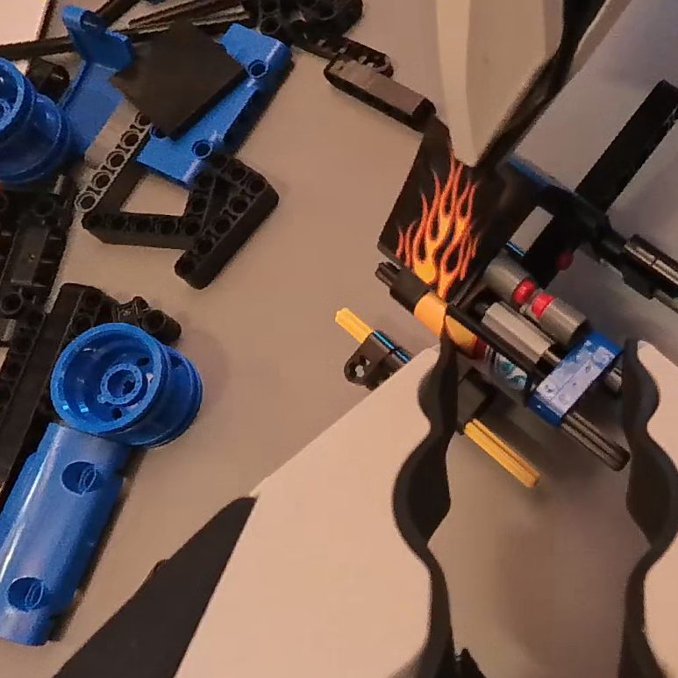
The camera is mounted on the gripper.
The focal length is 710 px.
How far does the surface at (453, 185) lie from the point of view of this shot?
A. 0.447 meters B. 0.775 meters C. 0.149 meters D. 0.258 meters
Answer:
C
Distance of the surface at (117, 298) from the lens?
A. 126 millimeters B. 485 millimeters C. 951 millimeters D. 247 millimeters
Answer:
D
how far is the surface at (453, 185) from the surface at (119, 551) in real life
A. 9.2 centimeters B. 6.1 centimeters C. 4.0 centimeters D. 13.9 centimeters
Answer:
D
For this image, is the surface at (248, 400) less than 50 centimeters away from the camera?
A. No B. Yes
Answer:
B
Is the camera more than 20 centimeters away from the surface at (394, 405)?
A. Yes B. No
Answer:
B
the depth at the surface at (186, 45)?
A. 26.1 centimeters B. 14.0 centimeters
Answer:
A
